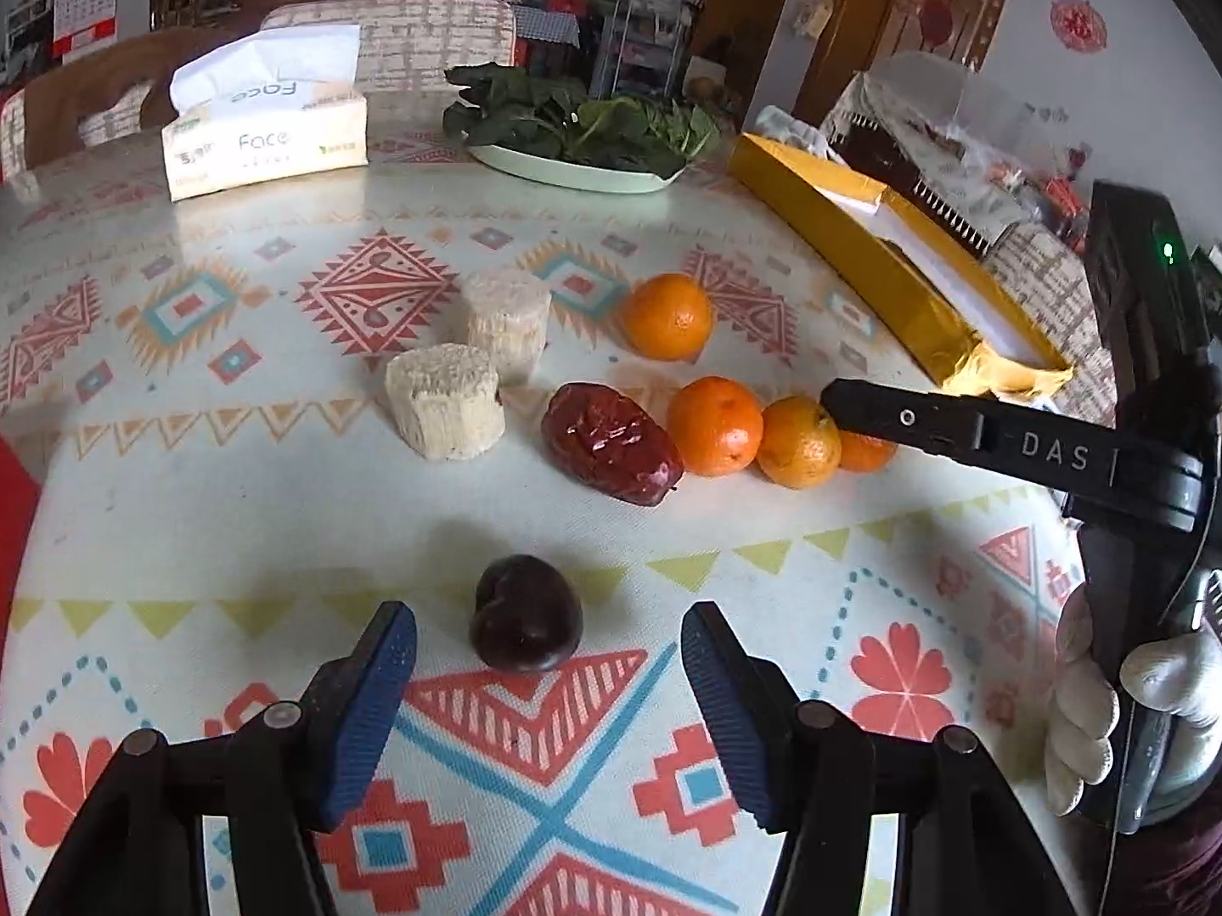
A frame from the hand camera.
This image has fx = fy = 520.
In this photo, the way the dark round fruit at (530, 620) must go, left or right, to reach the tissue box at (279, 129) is left.
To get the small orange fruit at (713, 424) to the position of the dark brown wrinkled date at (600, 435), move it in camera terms 3.6 cm to the left, 0.4 cm down and 0.9 cm back.
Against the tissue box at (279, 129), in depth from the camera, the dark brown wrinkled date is closer.
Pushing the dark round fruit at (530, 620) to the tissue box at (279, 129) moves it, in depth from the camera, farther
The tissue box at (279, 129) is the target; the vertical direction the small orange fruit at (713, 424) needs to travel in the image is up.
